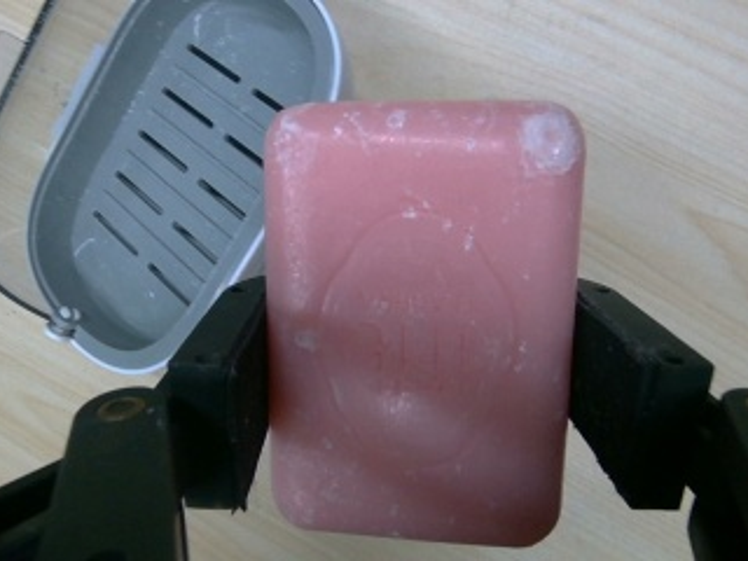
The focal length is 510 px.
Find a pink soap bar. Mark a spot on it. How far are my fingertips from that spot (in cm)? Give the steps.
Where the fingertips would meet: at (411, 309), depth ~ 11.2 cm
Pink soap bar: at (424, 192), depth ~ 7.5 cm
Ahead = object depth - fingertip depth = 7.5 - 11.2 = -3.7 cm
Right of the fingertips ~ -0.1 cm
Down from the fingertips ~ -1.9 cm
Total distance = sqrt(ahead**2 + right**2 + down**2) = sqrt((-3.7)**2 + (-0.1)**2 + (-1.9)**2) = 4.2 cm
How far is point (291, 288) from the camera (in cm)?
8.0
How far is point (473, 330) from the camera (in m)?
0.078
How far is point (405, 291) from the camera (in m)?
0.078
